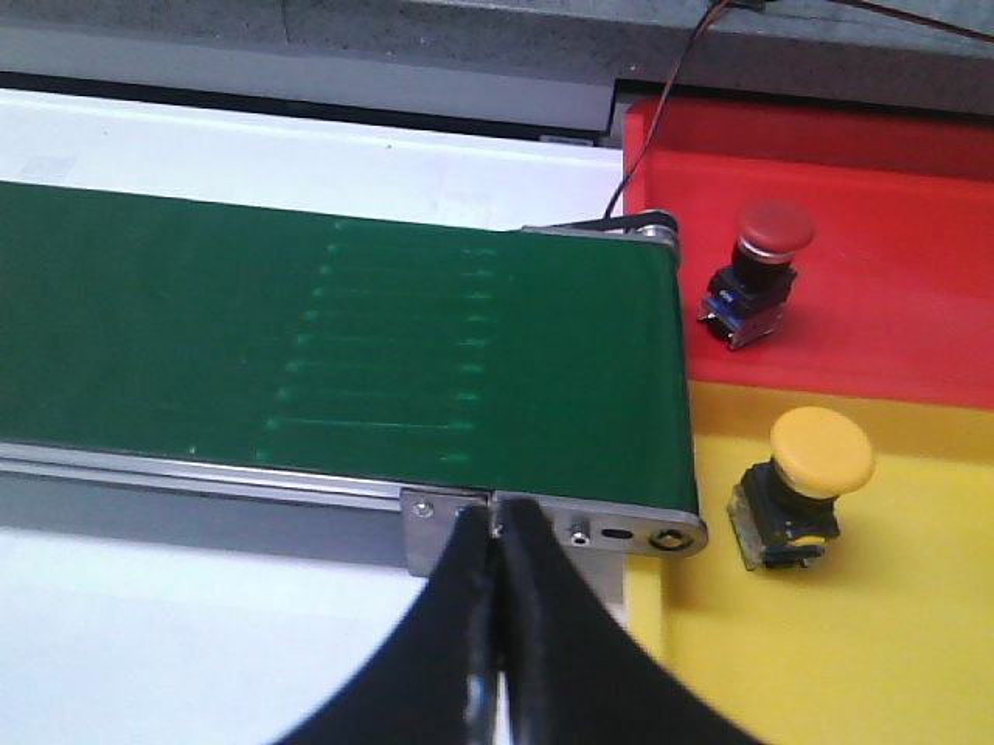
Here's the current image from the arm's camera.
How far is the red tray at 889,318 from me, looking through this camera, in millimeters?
about 437 mm
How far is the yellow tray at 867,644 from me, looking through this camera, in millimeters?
about 315 mm
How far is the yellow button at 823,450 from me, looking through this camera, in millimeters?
about 287 mm
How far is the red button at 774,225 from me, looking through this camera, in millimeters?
about 369 mm
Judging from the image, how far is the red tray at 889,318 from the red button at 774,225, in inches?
about 4.7 in
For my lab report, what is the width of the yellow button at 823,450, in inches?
about 1.5 in
